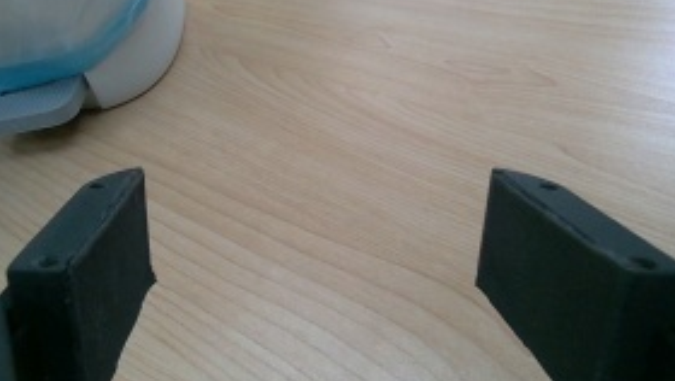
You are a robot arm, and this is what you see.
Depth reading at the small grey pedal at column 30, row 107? The small grey pedal at column 30, row 107 sits about 27.6 cm away.
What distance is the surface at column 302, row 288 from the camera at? About 21.9 cm.
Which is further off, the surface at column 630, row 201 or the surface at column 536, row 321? The surface at column 630, row 201.
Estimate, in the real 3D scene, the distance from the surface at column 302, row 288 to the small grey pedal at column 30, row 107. 19.1 cm
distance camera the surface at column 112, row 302 Approximately 7.9 cm.
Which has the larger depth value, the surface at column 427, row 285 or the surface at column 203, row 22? The surface at column 203, row 22 is further away.
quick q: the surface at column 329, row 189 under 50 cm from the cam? Yes.
